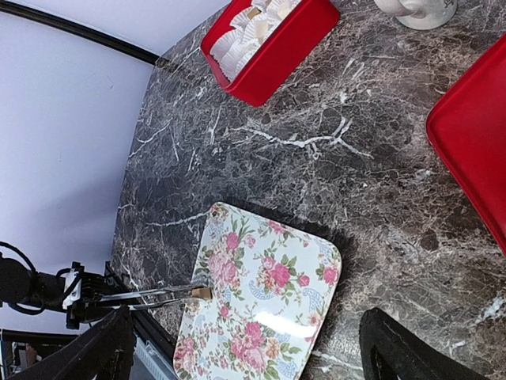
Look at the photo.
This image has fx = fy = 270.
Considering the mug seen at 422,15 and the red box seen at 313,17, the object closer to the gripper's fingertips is the mug.
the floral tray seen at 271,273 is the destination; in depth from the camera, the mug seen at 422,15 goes farther
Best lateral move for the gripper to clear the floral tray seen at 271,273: left.
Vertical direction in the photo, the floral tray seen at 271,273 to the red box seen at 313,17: up.
